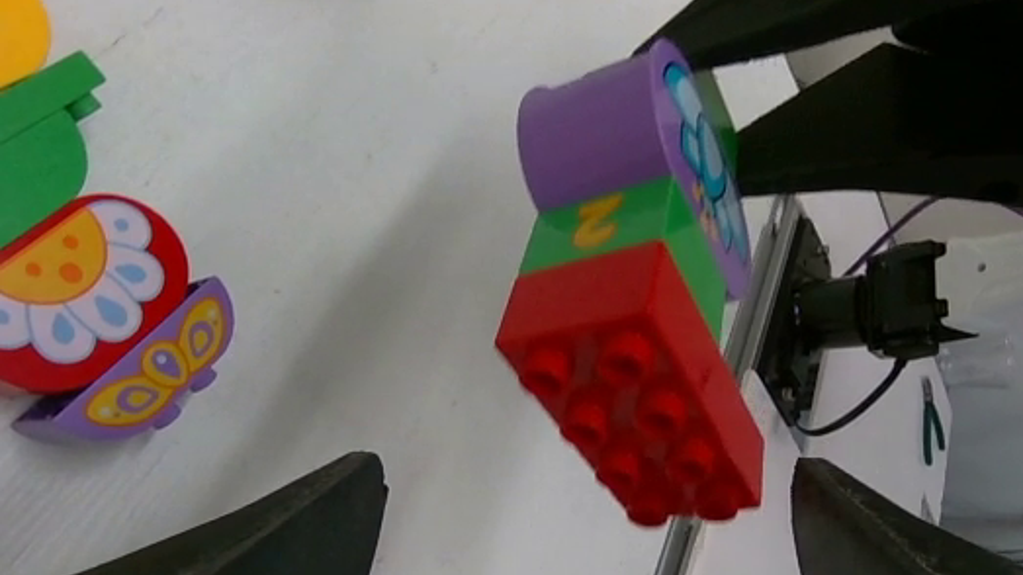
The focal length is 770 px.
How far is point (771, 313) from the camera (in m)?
0.635
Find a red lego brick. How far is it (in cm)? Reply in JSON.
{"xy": [607, 339], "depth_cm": 13.2}
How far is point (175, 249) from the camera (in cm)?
22.9
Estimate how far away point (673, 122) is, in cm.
15.4
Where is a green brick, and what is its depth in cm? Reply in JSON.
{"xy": [650, 212], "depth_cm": 14.4}
